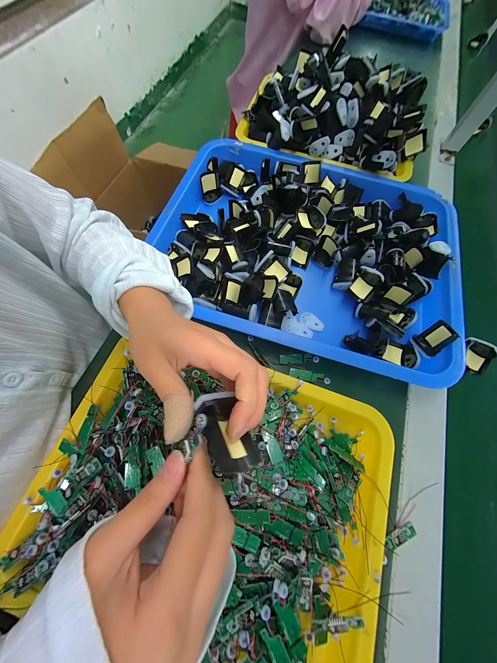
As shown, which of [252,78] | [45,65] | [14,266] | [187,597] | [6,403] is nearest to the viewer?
[187,597]

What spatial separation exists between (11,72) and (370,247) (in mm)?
1700

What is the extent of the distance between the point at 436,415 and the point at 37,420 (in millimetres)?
447

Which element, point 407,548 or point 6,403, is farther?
point 407,548

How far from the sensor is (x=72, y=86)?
1.191 metres

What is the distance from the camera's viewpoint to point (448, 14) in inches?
24.53

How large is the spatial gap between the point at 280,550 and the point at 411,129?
2.059 feet

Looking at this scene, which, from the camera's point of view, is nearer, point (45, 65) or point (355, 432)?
point (355, 432)

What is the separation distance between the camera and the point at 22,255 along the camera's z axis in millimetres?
199

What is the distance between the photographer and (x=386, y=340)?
0.293 meters

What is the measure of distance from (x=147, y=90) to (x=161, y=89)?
0.303m

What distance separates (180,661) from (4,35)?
190.6cm

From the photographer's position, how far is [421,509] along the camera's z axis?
23.7 centimetres

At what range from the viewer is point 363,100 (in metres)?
0.382

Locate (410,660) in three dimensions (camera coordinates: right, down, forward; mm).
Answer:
(148, 299, 198)

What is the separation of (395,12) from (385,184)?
0.729 metres

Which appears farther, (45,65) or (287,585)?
(45,65)

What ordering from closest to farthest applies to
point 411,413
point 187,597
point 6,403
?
point 187,597 → point 6,403 → point 411,413

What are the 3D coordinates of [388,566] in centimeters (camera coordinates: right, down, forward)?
(13.7, 23.0, 21.2)

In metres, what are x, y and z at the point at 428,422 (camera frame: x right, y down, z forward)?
(0.225, 0.114, 0.271)

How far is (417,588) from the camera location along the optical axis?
0.214 meters

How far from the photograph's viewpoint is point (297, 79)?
414mm

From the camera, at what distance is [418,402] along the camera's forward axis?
280mm
